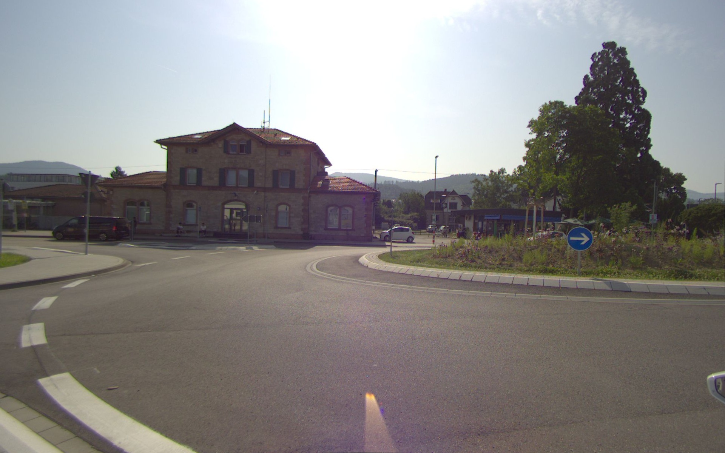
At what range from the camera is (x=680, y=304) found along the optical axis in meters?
6.88

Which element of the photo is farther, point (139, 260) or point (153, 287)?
point (139, 260)

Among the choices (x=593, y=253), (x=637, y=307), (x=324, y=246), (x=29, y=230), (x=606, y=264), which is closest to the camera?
(x=637, y=307)

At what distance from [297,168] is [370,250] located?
18423 millimetres

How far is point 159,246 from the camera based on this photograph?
79.4 ft

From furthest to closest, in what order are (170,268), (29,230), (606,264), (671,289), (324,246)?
(29,230), (324,246), (170,268), (606,264), (671,289)

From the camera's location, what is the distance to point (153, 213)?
36093 mm

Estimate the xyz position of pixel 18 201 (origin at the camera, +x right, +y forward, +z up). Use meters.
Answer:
(-36.35, 38.98, 2.77)

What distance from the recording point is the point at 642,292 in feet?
25.5

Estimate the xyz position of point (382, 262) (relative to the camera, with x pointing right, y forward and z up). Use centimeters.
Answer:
(63, 1346, -118)

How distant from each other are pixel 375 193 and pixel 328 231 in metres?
5.95

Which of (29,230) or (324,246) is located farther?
(29,230)

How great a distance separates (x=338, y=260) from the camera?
52.4ft

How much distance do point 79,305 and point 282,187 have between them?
28257 millimetres

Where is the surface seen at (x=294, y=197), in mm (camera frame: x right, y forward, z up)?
(-6741, 35325, 2936)

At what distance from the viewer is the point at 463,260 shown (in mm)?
13277

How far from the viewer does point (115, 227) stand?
28.9 m

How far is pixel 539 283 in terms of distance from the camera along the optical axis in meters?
8.90

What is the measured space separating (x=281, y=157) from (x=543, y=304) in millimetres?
31523

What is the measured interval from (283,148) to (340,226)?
8.97 m

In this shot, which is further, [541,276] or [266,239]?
[266,239]

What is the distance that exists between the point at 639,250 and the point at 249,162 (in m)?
31.4

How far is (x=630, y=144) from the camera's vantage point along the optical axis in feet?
171
